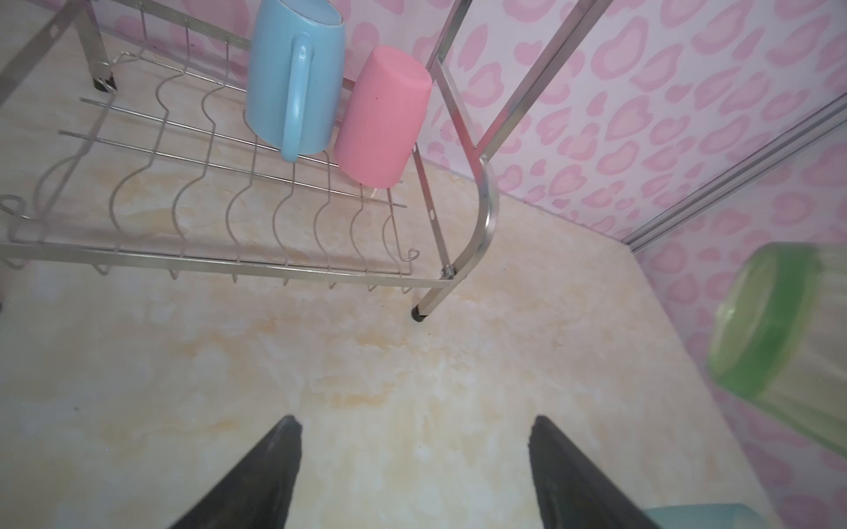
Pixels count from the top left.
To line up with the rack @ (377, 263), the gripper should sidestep left.
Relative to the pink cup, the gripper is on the right.
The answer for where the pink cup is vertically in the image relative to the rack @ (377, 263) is up.
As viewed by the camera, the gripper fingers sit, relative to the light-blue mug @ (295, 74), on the right.
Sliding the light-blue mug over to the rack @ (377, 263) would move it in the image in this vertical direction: down.
